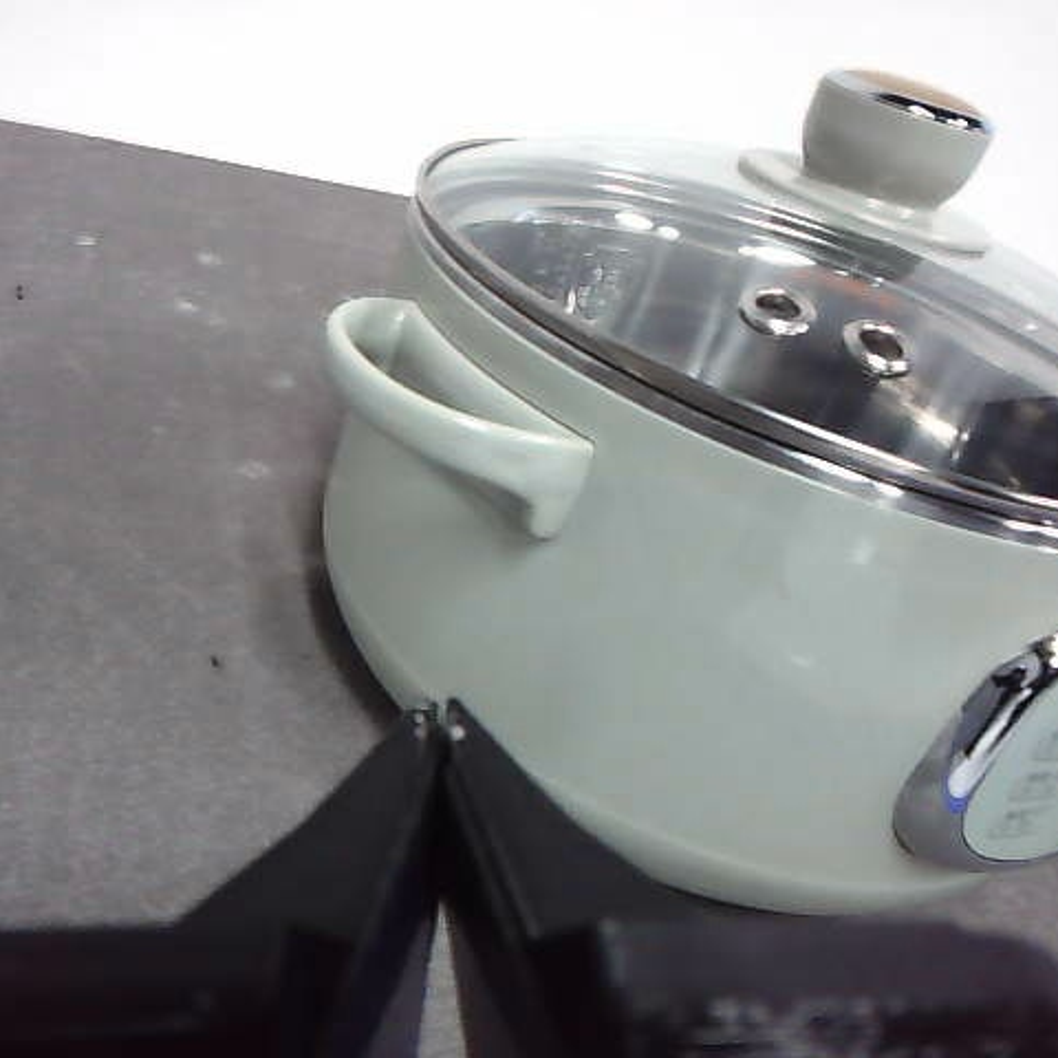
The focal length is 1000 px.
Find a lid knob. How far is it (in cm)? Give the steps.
Position in the image: (889, 137)
Edge pixels: (807, 110), (975, 166)
Size in the image = √((975 - 807)² + (166 - 110)²) = 177 px
Real size ≈ 4.4 cm
Depth = focal length · real size / size in the image = 1000 · 4.4 / 177 = 24.9 cm
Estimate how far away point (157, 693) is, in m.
0.293
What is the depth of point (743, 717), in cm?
22.8
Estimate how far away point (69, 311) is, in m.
0.469
